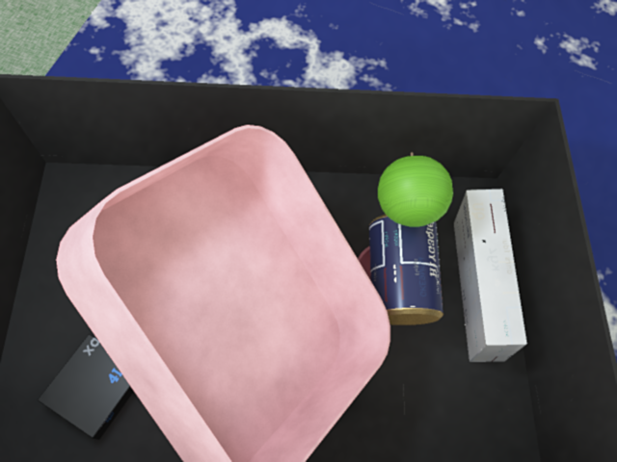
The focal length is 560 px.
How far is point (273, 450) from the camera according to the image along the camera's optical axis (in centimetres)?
47.6

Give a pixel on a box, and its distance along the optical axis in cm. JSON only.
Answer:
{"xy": [88, 390], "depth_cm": 57.9}

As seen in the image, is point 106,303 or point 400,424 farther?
point 400,424

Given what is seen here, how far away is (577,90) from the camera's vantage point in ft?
2.694

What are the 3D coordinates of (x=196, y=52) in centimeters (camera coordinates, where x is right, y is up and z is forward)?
(-16.3, 25.9, 80.5)

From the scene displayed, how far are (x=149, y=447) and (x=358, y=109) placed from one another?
42.4cm

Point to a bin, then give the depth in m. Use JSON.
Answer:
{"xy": [228, 300], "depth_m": 0.513}

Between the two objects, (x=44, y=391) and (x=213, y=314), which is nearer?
(x=213, y=314)

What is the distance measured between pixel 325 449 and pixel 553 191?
0.368 meters

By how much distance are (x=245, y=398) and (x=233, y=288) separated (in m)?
0.100

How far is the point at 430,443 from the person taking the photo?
0.604m

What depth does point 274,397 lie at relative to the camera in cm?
51.6

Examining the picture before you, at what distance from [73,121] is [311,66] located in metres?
0.343

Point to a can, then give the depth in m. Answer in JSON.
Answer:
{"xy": [406, 270], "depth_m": 0.567}

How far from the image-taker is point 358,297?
21.91 inches

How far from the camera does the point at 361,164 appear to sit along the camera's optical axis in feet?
2.342

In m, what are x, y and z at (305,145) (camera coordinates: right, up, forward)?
(-0.004, 0.104, 0.675)

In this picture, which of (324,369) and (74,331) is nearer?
(324,369)

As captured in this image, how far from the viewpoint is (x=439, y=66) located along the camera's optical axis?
0.823 meters

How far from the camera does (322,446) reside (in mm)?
596
